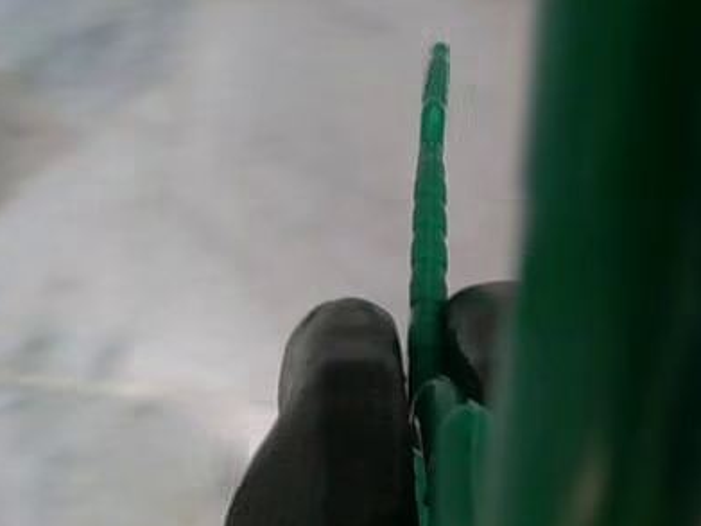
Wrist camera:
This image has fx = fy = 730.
The surface at (574, 428) vs the surface at (11, 302): is the first one nearer the camera? Format: JSON
=> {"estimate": true}
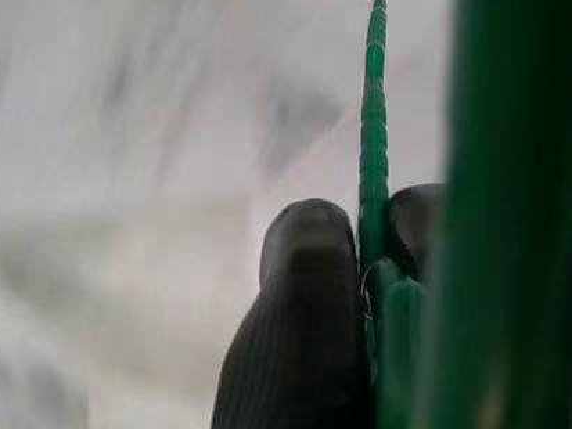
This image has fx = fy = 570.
The surface at (105, 105) vs the surface at (502, 390): is the first one nearer the camera? Format: JSON
=> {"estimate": false}
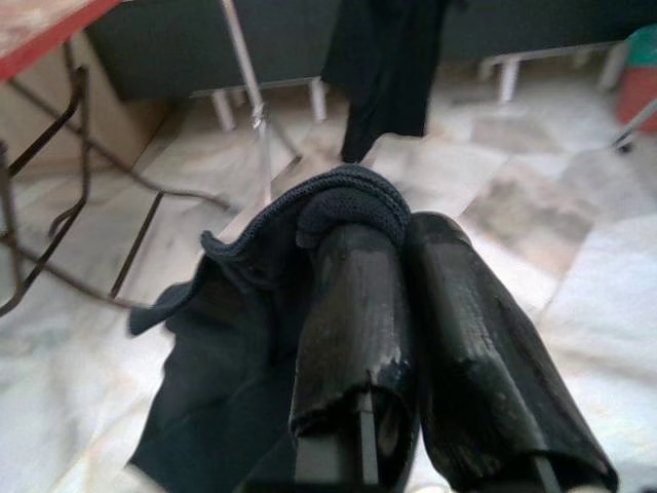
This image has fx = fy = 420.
The surface at (587, 192) vs the garment @ (344, 201): is the first one nearer the camera? Format: JSON
=> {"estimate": false}
